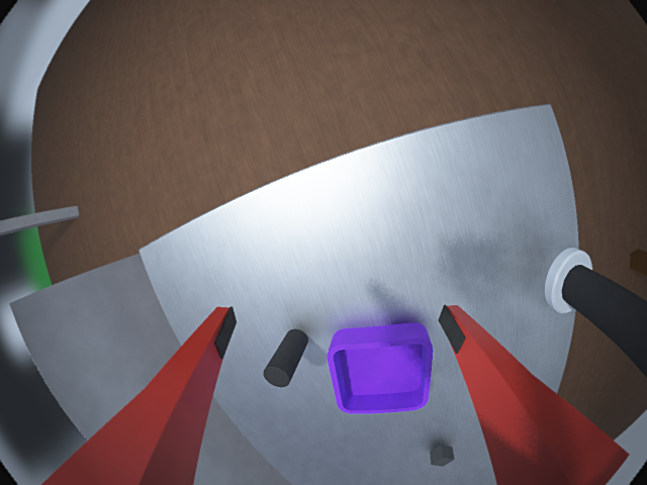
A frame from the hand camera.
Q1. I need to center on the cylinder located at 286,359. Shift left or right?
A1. Left.

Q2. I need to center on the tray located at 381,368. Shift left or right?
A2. Right.

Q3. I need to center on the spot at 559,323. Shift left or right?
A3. Right.

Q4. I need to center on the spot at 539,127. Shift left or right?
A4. Right.

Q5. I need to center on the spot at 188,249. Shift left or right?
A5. Left.

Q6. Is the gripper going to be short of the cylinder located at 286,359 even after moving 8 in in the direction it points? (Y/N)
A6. N

